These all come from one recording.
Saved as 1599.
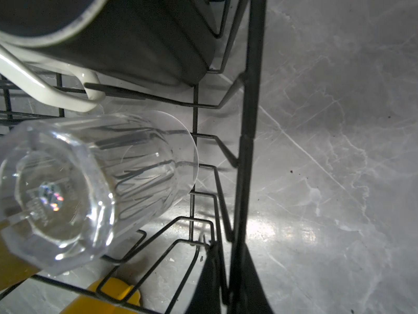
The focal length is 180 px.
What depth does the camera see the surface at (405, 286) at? Roughly 5.7 inches.
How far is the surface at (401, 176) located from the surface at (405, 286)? Roughly 3.9 inches.
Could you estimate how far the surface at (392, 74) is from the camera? Roughly 4.8 inches.
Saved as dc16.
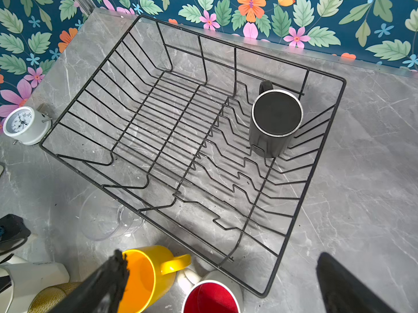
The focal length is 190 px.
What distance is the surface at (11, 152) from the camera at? Roughly 21.4 inches.
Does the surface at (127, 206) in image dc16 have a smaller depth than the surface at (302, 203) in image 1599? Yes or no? No.
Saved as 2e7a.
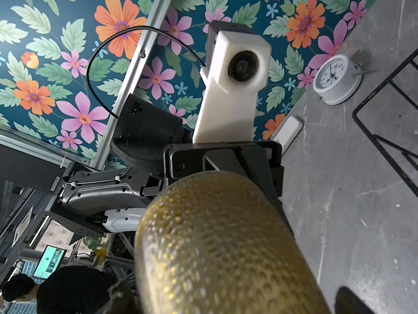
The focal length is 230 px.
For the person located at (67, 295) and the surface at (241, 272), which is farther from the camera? The person located at (67, 295).
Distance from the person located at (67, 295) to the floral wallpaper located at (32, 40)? Roughly 96.3 inches.
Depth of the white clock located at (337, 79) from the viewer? Roughly 16.8 inches.
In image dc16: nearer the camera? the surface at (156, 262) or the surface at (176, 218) The surface at (156, 262).
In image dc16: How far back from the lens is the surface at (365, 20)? Roughly 14.9 inches.
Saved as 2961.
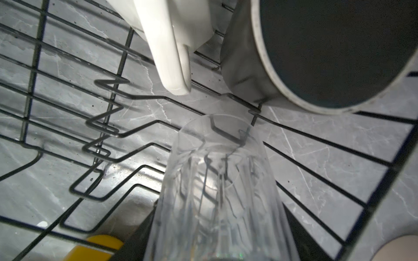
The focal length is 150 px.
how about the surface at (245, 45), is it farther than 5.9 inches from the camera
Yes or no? No.
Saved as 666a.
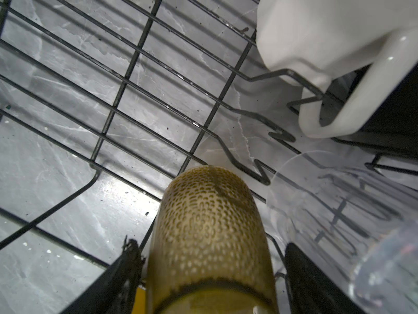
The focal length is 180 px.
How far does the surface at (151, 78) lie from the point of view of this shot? Roughly 6.6 inches.
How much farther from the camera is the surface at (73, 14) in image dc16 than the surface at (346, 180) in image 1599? 21.6 inches.
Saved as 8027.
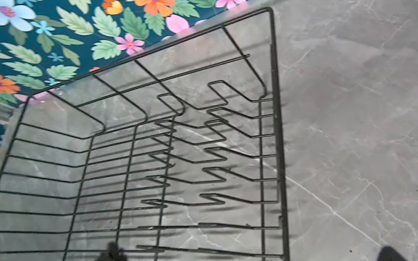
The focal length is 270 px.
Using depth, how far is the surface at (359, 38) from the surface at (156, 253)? Roughly 15.2 inches.
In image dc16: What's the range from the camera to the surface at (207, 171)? Roughly 16.5 inches.
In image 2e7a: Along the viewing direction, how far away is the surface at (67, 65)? Roughly 24.4 inches.
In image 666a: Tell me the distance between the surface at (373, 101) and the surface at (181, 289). Roughly 4.5 inches.
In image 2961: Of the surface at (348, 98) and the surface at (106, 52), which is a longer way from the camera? The surface at (106, 52).
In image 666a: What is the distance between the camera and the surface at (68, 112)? Roughly 6.9 inches.
